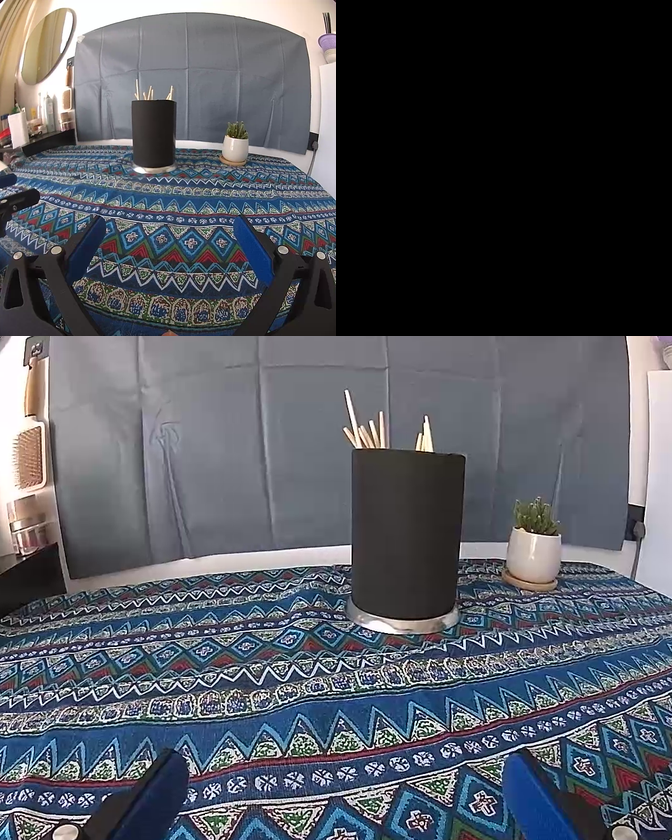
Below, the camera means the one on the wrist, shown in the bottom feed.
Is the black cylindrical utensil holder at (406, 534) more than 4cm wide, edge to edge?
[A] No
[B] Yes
B

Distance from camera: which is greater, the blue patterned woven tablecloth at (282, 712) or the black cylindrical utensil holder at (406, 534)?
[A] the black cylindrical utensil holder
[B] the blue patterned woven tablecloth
A

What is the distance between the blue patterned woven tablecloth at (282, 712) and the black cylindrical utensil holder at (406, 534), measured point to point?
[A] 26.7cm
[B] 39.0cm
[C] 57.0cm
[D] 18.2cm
D

